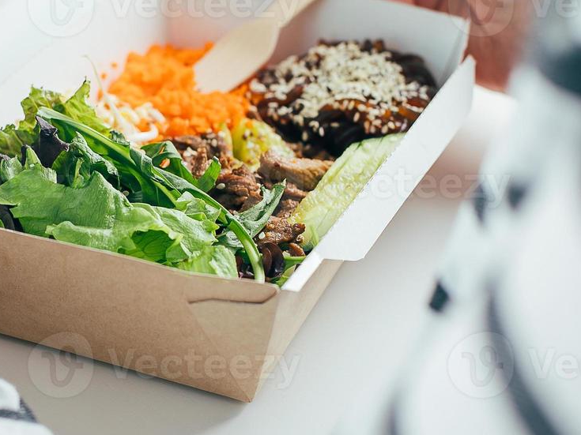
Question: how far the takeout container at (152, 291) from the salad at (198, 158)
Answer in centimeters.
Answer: 10.8 cm

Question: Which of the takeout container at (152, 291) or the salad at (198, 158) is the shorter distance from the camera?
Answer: The takeout container

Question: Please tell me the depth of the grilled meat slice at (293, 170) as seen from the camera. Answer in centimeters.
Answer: 52.7 cm

